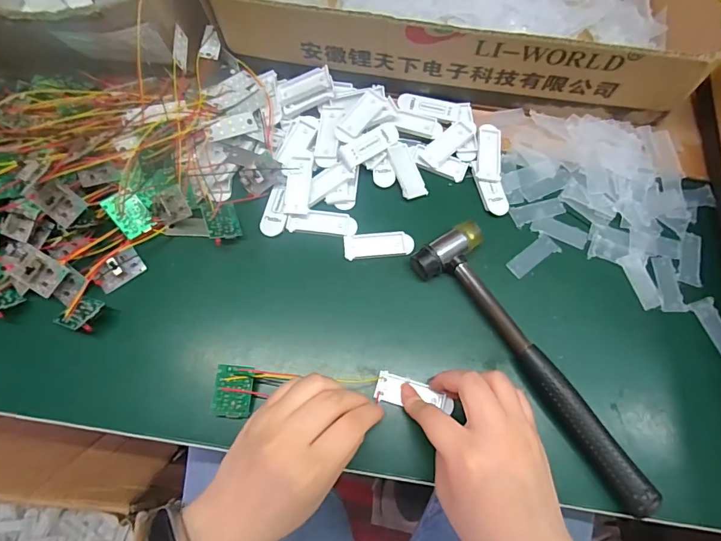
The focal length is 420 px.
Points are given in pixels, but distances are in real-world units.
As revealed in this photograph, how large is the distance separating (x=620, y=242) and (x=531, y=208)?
79 mm

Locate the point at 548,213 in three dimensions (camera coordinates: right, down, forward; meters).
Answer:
(0.166, -0.050, 0.359)

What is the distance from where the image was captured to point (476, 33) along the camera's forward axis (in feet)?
1.02

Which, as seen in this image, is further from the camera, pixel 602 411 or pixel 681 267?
pixel 681 267

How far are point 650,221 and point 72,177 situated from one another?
0.47 metres

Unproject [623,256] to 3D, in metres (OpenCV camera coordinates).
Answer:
(0.223, -0.012, 0.342)

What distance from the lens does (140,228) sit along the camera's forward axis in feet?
1.14

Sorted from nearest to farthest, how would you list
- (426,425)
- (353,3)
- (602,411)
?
(426,425), (602,411), (353,3)

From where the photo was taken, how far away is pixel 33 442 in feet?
1.94

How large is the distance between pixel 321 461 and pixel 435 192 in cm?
23.7

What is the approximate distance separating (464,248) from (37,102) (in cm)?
37.5

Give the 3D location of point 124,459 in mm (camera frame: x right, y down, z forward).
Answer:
(-309, 249, 561)

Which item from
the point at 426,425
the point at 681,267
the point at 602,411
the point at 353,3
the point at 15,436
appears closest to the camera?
the point at 426,425

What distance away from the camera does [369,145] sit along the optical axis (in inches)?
14.11

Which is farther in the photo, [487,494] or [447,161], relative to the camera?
[447,161]

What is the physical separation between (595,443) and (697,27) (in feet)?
1.17

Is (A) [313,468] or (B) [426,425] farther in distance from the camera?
(B) [426,425]

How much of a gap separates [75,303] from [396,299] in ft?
0.80

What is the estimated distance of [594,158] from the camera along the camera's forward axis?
0.35 m

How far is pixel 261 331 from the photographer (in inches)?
12.90

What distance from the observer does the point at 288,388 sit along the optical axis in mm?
262

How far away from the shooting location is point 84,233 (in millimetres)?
346

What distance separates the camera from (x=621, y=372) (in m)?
0.32
